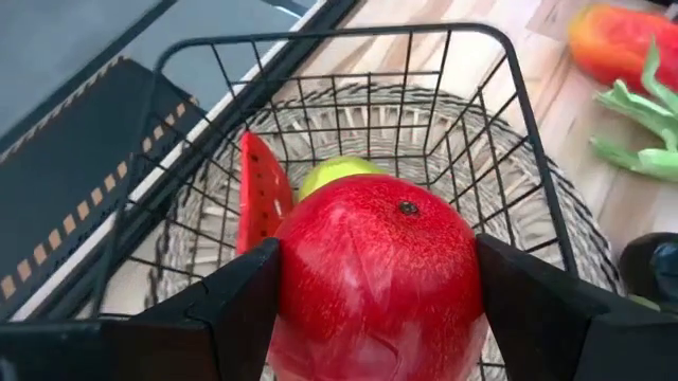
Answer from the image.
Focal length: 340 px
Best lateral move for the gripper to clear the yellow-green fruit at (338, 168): right.
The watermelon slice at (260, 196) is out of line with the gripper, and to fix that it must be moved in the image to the right.
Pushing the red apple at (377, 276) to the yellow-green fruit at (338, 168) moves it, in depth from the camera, farther
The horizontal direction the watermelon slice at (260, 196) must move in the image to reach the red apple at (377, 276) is right.
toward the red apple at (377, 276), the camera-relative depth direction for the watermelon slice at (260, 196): closer
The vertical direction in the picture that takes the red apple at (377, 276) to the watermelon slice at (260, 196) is up.
